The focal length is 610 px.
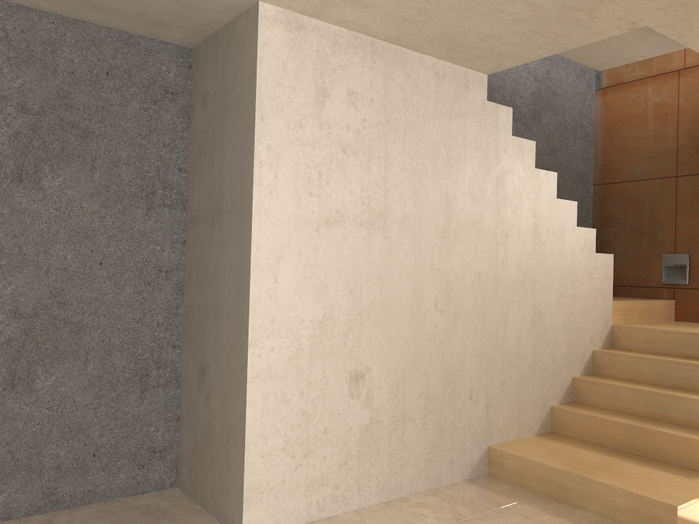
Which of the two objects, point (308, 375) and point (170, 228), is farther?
point (170, 228)

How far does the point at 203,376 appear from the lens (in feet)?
10.4

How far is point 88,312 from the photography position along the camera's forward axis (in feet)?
10.3

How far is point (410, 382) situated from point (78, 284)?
1845 mm

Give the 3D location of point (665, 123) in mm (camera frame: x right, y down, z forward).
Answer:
(2800, -1223, 5358)

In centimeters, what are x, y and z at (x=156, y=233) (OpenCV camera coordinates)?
(-106, -16, 334)

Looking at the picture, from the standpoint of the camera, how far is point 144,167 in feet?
10.8

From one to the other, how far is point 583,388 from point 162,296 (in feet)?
9.60

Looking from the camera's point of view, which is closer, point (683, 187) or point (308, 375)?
point (308, 375)

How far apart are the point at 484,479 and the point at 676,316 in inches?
105

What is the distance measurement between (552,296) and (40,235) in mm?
3189

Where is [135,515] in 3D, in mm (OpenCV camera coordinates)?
(-1069, 1266, 3023)

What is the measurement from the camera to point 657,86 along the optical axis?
5.43 meters

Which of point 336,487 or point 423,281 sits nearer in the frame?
point 336,487

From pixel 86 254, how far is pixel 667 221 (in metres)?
4.71

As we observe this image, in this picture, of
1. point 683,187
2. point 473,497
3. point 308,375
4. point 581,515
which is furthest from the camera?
point 683,187

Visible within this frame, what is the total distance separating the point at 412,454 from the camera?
135 inches

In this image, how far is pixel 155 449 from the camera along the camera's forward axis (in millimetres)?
3348

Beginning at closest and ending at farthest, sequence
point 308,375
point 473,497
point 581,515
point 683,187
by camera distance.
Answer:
point 308,375 < point 581,515 < point 473,497 < point 683,187

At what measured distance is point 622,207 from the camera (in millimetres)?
5653

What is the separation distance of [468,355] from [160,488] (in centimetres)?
193

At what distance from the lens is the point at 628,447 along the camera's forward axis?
3.75 meters

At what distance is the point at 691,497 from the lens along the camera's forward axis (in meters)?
3.00
